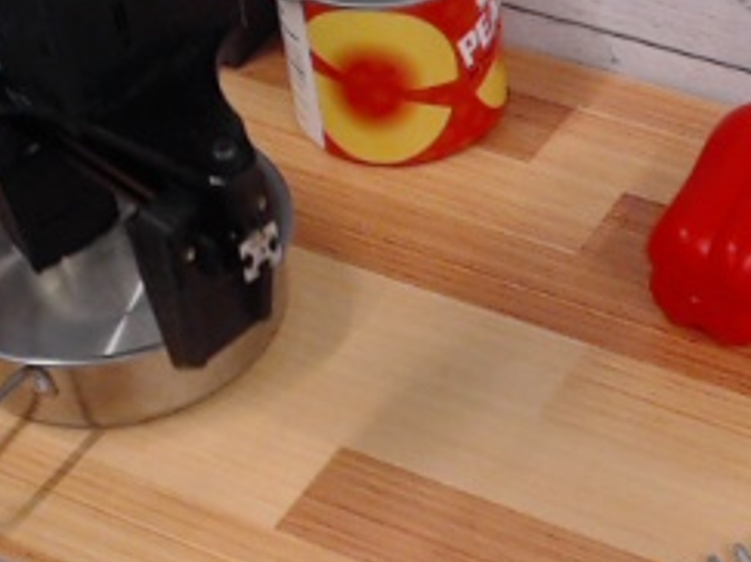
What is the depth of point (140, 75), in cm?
39.3
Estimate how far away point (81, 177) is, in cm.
45.3
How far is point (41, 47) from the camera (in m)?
0.377
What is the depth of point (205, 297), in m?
0.401
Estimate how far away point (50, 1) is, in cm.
36.5
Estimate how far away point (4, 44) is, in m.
0.388
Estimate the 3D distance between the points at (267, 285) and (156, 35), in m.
0.064
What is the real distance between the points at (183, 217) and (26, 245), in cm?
8.1
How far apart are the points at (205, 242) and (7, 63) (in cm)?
5.6
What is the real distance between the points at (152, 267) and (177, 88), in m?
0.039
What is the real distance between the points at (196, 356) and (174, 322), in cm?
1.0
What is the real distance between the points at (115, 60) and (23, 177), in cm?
6.6
